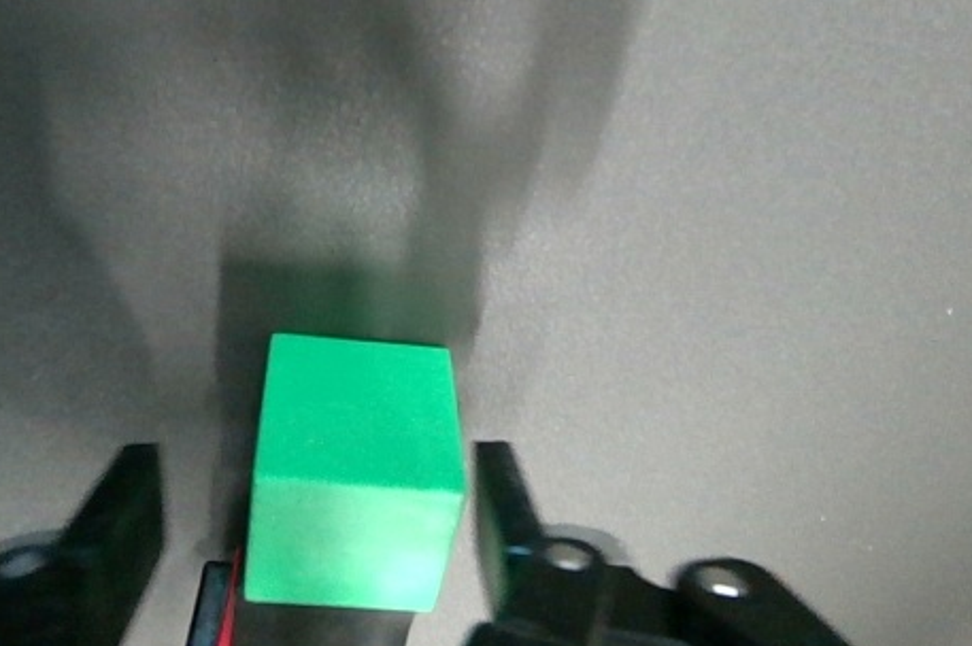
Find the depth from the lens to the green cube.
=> 13.0 cm
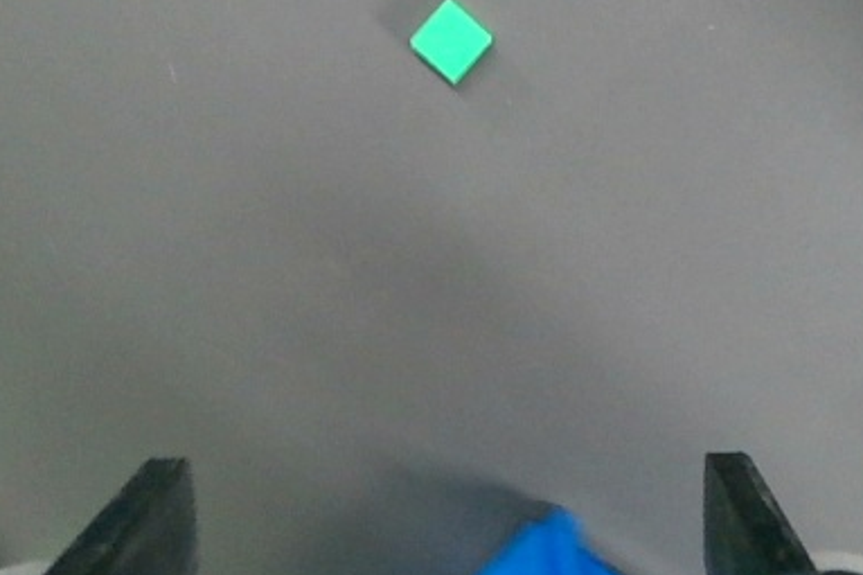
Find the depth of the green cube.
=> 53.9 cm
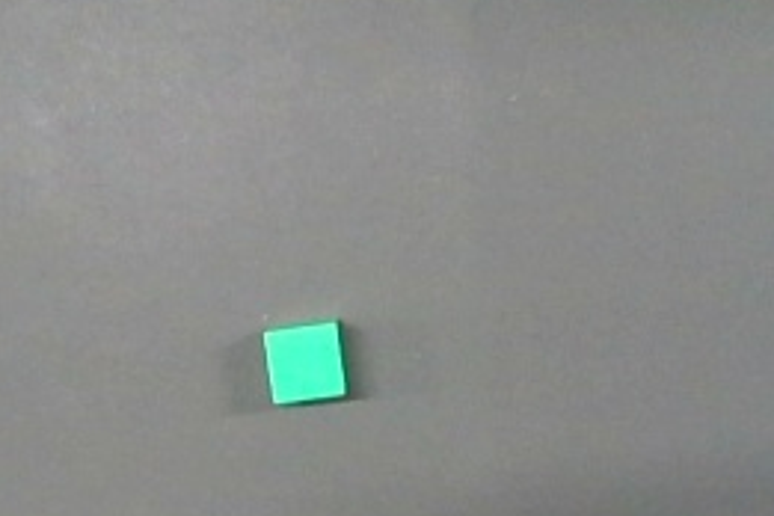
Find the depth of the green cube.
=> 56.7 cm
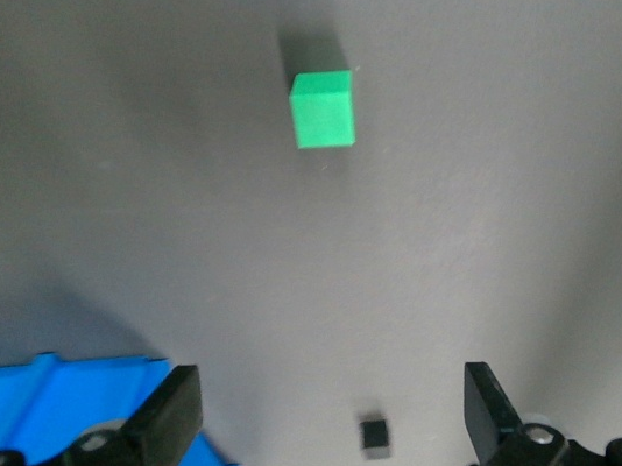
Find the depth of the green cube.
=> 26.7 cm
